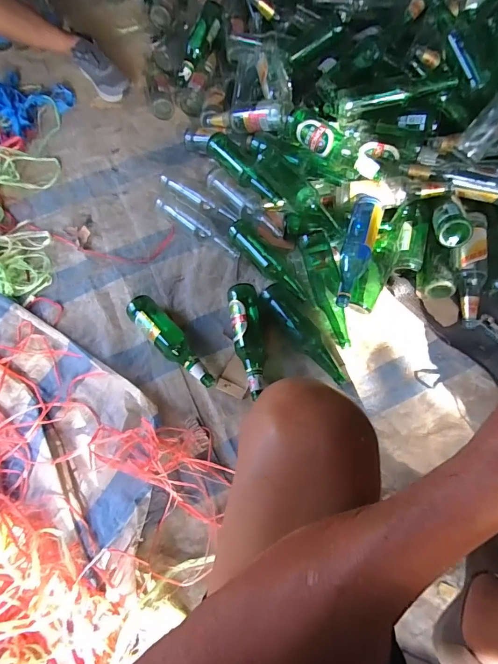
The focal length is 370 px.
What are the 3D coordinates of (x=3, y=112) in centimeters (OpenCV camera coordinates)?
(-84.1, -75.2, 128.3)

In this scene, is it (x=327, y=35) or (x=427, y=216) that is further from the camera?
(x=327, y=35)

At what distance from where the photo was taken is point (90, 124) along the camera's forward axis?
1.28 meters

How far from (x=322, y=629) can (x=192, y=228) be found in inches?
35.73

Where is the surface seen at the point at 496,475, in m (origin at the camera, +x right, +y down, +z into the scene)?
(0.129, 0.075, 0.196)

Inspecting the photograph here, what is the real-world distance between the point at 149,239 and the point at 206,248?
17.5 cm

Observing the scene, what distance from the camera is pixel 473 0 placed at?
0.97 m

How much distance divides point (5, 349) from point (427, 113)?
1177 millimetres

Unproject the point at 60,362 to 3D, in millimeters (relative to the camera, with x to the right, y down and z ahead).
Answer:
(-450, 73, 896)

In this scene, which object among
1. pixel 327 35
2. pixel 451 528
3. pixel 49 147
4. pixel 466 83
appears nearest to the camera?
pixel 451 528

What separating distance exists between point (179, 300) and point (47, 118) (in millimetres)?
898

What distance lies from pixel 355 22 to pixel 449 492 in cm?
134.1

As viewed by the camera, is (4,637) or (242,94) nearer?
(4,637)

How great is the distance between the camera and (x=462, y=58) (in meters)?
0.93

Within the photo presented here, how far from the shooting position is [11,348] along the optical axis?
0.91 meters

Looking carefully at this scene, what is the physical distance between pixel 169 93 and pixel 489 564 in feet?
4.96

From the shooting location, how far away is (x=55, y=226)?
106.6 cm

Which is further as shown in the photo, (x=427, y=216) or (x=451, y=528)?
(x=427, y=216)

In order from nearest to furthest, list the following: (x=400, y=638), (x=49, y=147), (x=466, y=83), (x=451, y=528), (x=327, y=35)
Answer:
(x=451, y=528) < (x=400, y=638) < (x=466, y=83) < (x=327, y=35) < (x=49, y=147)

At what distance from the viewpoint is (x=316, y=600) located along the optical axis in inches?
8.02

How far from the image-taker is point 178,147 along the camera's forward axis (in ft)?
3.86

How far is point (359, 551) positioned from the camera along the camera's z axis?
208 millimetres

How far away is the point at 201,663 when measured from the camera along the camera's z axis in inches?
8.14
